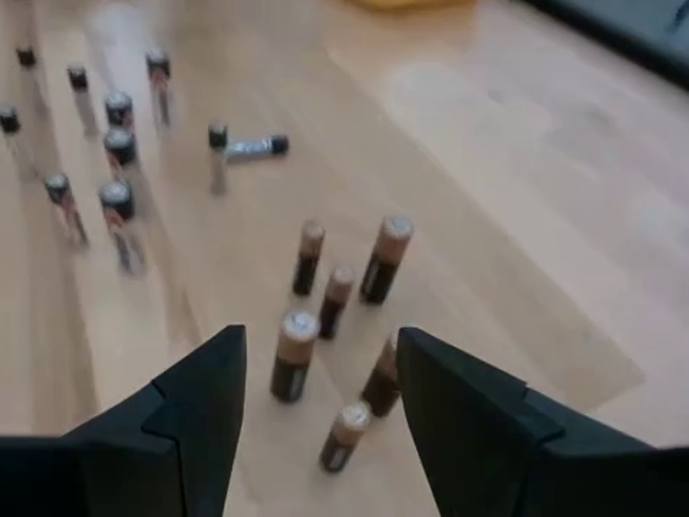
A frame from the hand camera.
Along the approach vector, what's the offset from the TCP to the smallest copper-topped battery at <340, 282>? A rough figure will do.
The smallest copper-topped battery at <340, 282> is 3 in ahead.
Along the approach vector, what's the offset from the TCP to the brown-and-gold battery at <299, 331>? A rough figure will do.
The brown-and-gold battery at <299, 331> is 2 in ahead.
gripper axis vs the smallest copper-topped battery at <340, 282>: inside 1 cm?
no
